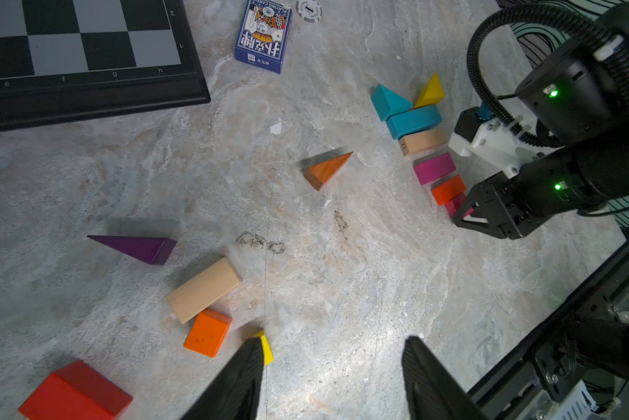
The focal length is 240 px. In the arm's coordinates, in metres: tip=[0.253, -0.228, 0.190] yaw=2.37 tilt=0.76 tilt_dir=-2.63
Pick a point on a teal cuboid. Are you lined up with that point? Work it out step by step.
Teal cuboid: at (414, 122)
Spot straight below the gripper: (290, 304)
Error right in the picture ≈ 0.171 m
Error up in the picture ≈ 0.235 m
Picture right, in the arm's axes = (cos(yaw), sin(yaw)) = (cos(2.37), sin(2.37)) = (-0.717, 0.697)
Picture up, in the arm's axes = (-sin(yaw), cos(yaw)) = (-0.697, -0.717)
Move = error right × picture right + error up × picture up = 0.171 × (-0.717, 0.697) + 0.235 × (-0.697, -0.717) = (-0.286, -0.049) m
New position = tip + move = (0.253, -0.228) + (-0.286, -0.049) = (-0.033, -0.277) m
Distance to move = √((-0.286)² + (-0.049)²) = 0.290 m
Lined up (within 0.02 m)? 0.290 ≥ 0.02, so no
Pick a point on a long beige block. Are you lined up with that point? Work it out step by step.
Long beige block: at (203, 289)
Spot straight below the gripper: (290, 304)
Error right in the picture ≈ -0.083 m
Error up in the picture ≈ 0.017 m
Picture right, in the arm's axes = (cos(yaw), sin(yaw)) = (cos(2.37), sin(2.37)) = (-0.717, 0.697)
Picture up, in the arm's axes = (-sin(yaw), cos(yaw)) = (-0.697, -0.717)
Move = error right × picture right + error up × picture up = -0.083 × (-0.717, 0.697) + 0.017 × (-0.697, -0.717) = (0.048, -0.070) m
New position = tip + move = (0.253, -0.228) + (0.048, -0.070) = (0.301, -0.298) m
Distance to move = √(0.048² + (-0.070)²) = 0.085 m
Lined up (within 0.02 m)? 0.085 ≥ 0.02, so no
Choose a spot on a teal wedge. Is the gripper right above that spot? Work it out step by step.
Teal wedge: at (388, 101)
Spot straight below the gripper: (290, 304)
Error right in the picture ≈ 0.124 m
Error up in the picture ≈ 0.249 m
Picture right, in the arm's axes = (cos(yaw), sin(yaw)) = (cos(2.37), sin(2.37)) = (-0.717, 0.697)
Picture up, in the arm's axes = (-sin(yaw), cos(yaw)) = (-0.697, -0.717)
Move = error right × picture right + error up × picture up = 0.124 × (-0.717, 0.697) + 0.249 × (-0.697, -0.717) = (-0.262, -0.092) m
New position = tip + move = (0.253, -0.228) + (-0.262, -0.092) = (-0.009, -0.320) m
Distance to move = √((-0.262)² + (-0.092)²) = 0.278 m
Lined up (within 0.02 m)? 0.278 ≥ 0.02, so no
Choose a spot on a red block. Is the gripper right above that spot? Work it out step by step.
Red block: at (72, 392)
Spot straight below the gripper: (290, 304)
Error right in the picture ≈ -0.169 m
Error up in the picture ≈ -0.054 m
Picture right, in the arm's axes = (cos(yaw), sin(yaw)) = (cos(2.37), sin(2.37)) = (-0.717, 0.697)
Picture up, in the arm's axes = (-sin(yaw), cos(yaw)) = (-0.697, -0.717)
Move = error right × picture right + error up × picture up = -0.169 × (-0.717, 0.697) + (-0.054) × (-0.697, -0.717) = (0.159, -0.079) m
New position = tip + move = (0.253, -0.228) + (0.159, -0.079) = (0.412, -0.307) m
Distance to move = √(0.159² + (-0.079)²) = 0.178 m
Lined up (within 0.02 m)? 0.178 ≥ 0.02, so no
